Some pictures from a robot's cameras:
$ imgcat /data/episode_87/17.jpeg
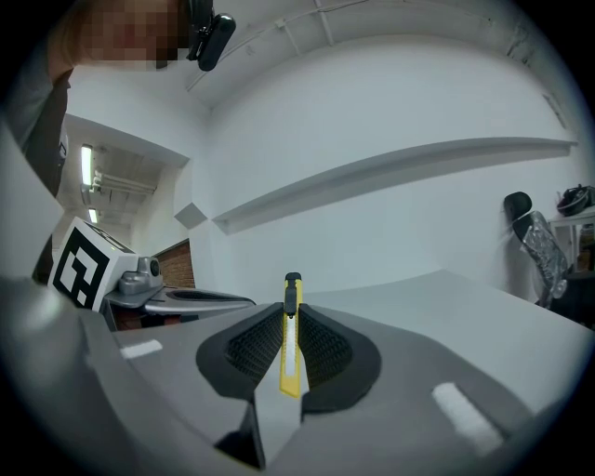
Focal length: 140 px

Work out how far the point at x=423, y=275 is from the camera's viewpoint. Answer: 61.7 cm
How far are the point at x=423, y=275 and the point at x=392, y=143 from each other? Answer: 74.9 cm
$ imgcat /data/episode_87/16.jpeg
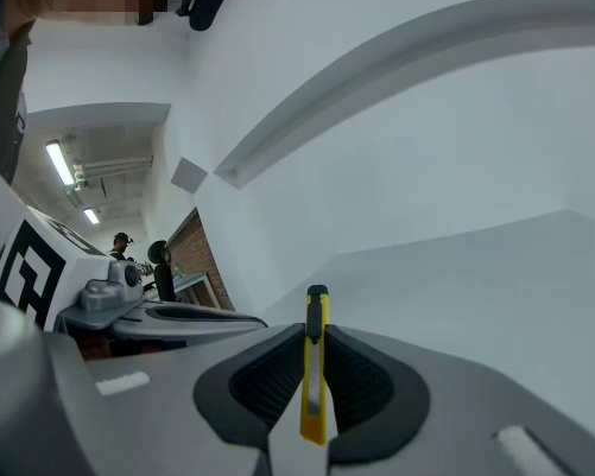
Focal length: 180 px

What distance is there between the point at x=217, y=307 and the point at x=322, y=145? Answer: 233.0 cm
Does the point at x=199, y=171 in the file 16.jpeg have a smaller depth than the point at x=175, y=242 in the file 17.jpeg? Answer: yes
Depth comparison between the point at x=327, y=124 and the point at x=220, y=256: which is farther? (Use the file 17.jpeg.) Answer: the point at x=220, y=256
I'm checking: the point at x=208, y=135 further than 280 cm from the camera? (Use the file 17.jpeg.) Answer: no
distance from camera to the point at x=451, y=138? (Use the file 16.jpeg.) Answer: 40.8 cm
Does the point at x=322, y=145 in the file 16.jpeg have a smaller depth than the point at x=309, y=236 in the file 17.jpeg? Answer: yes
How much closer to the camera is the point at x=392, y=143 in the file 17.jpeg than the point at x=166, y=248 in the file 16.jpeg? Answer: 68.0 cm
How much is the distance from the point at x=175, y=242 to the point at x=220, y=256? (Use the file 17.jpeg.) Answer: 96.8 cm
